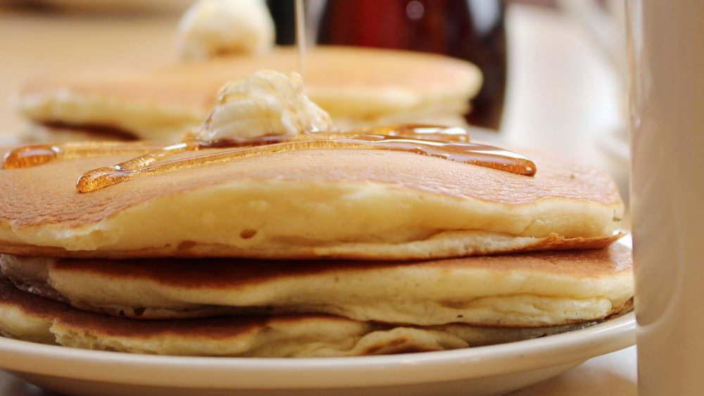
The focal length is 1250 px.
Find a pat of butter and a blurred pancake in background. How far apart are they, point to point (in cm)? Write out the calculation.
Pat of butter: pixel (265, 108), depth: about 22.6 cm
Blurred pancake in background: pixel (198, 82), depth: about 40.8 cm
Offset in the image plane: about 4.1 cm
Depth offset = 40.8 - 22.6 = 18.2 cm
Distance = sqrt(offset in the image plane^2 + depth offset^2) = sqrt(4.1^2 + 18.2^2) = 18.7 cm
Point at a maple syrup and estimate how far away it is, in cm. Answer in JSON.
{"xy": [319, 139], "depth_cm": 21.6}
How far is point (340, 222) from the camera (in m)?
0.185
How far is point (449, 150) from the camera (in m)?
0.217
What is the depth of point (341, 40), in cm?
52.8
